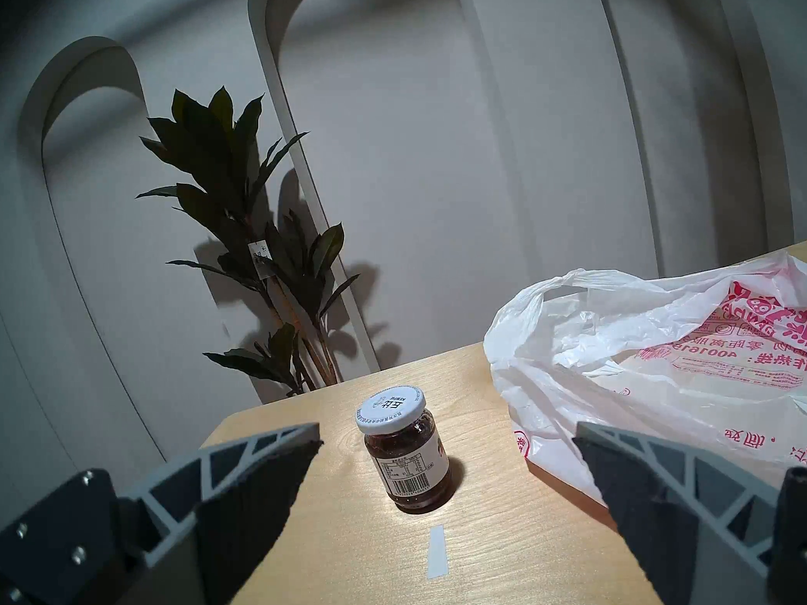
Suppose the image is mirrored across its vertical midline. Is the bag at pixel <773, 361> then right or left of centre?
1: left 2: right
1
If this photo were mirrored horizontally, which would appear on the left, the small plant at pixel <212, 147> or the jar at pixel <405, 449>?
1: the small plant 2: the jar
2
If fog creeps into the image from the bottom edge, which of the jar at pixel <405, 449> or the small plant at pixel <212, 147> is swallowed first?
1: the jar 2: the small plant
1
Supposing the image were spun a quarter turn four times, would the small plant at pixel <212, 147> lie to the left or right of the jar at pixel <405, 449>?
1: right 2: left
2
Is the bag at pixel <773, 361>'s pixel x-coordinate greater than half the image width?
1: no 2: yes
2
